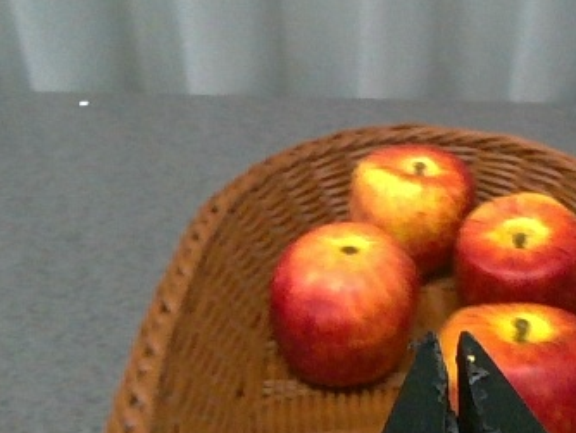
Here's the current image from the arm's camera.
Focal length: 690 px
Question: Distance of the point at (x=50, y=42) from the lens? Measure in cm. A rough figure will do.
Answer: 65 centimeters.

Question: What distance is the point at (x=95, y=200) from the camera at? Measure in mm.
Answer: It's about 502 millimeters away.

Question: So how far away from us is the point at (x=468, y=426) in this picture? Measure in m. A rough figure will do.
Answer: The depth is 0.08 meters.

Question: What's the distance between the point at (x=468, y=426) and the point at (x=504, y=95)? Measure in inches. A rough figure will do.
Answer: The distance is about 24 inches.

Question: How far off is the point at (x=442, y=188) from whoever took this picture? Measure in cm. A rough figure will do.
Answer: Its depth is about 35 centimeters.

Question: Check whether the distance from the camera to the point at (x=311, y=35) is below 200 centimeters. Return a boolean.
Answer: true

